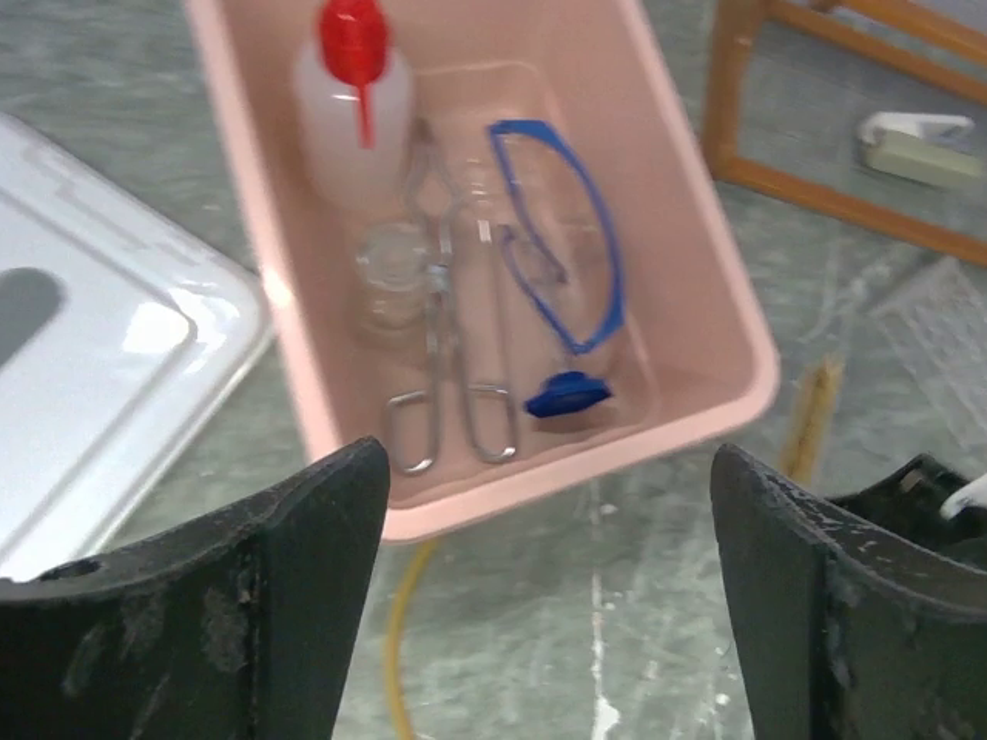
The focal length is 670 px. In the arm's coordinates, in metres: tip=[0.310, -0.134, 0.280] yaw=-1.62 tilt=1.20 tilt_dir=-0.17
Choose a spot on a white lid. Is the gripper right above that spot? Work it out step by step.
White lid: at (97, 319)
Spot straight below the gripper: (461, 503)
Gap right in the picture ≈ -0.184 m
Gap up in the picture ≈ 0.103 m
Picture right, in the arm's axes = (cos(yaw), sin(yaw)) = (cos(-1.62), sin(-1.62)) = (-0.049, -0.999)
Picture up, in the arm's axes = (-sin(yaw), cos(yaw)) = (0.999, -0.049)
Move = gap right × picture right + gap up × picture up = -0.184 × (-0.049, -0.999) + 0.103 × (0.999, -0.049) = (0.112, 0.179) m
Goal = tip + move = (0.310, -0.134) + (0.112, 0.179) = (0.422, 0.045) m
Distance to move = √(0.112² + 0.179²) = 0.211 m
Lined up (within 0.02 m)? 0.211 ≥ 0.02, so no
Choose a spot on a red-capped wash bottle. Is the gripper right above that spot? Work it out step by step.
Red-capped wash bottle: at (352, 68)
Spot straight below the gripper: (461, 503)
Gap right in the picture ≈ -0.062 m
Gap up in the picture ≈ 0.194 m
Picture right, in the arm's axes = (cos(yaw), sin(yaw)) = (cos(-1.62), sin(-1.62)) = (-0.049, -0.999)
Picture up, in the arm's axes = (-sin(yaw), cos(yaw)) = (0.999, -0.049)
Move = gap right × picture right + gap up × picture up = -0.062 × (-0.049, -0.999) + 0.194 × (0.999, -0.049) = (0.197, 0.052) m
Goal = tip + move = (0.310, -0.134) + (0.197, 0.052) = (0.507, -0.082) m
Distance to move = √(0.197² + 0.052²) = 0.204 m
Lined up (within 0.02 m)? 0.204 ≥ 0.02, so no
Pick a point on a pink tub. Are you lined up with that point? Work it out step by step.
Pink tub: at (555, 60)
Spot straight below the gripper: (461, 503)
Gap right in the picture ≈ 0.053 m
Gap up in the picture ≈ 0.287 m
Picture right, in the arm's axes = (cos(yaw), sin(yaw)) = (cos(-1.62), sin(-1.62)) = (-0.049, -0.999)
Picture up, in the arm's axes = (-sin(yaw), cos(yaw)) = (0.999, -0.049)
Move = gap right × picture right + gap up × picture up = 0.053 × (-0.049, -0.999) + 0.287 × (0.999, -0.049) = (0.284, -0.067) m
Goal = tip + move = (0.310, -0.134) + (0.284, -0.067) = (0.594, -0.201) m
Distance to move = √(0.284² + (-0.067)²) = 0.292 m
Lined up (within 0.02 m)? 0.292 ≥ 0.02, so no
